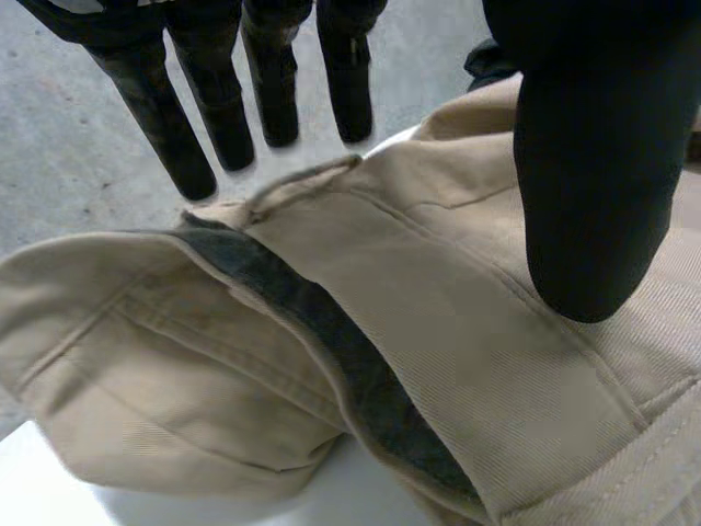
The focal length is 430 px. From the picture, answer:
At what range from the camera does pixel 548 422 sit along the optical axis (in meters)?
0.105

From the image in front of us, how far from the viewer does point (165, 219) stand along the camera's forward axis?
547 millimetres

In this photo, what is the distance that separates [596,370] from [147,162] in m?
0.548

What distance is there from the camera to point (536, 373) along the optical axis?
0.115m

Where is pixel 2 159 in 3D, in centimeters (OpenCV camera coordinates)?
(-35.6, -10.9, 43.5)

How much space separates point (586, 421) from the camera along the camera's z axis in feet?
0.342

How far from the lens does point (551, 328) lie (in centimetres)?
12.5

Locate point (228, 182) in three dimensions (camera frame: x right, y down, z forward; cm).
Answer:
(-17.6, -12.0, 61.4)

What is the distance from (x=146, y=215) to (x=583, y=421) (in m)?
0.536

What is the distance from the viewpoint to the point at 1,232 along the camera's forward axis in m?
0.433

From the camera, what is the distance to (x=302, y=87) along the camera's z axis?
699 millimetres

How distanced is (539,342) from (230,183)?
1.845 ft

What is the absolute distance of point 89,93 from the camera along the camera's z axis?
484 millimetres

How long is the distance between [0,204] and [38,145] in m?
0.073

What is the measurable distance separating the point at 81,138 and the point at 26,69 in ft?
0.259

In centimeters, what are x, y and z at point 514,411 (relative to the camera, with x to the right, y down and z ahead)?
(4.1, 3.6, 10.8)

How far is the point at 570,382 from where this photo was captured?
0.112 metres

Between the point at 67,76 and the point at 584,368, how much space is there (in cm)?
56.9
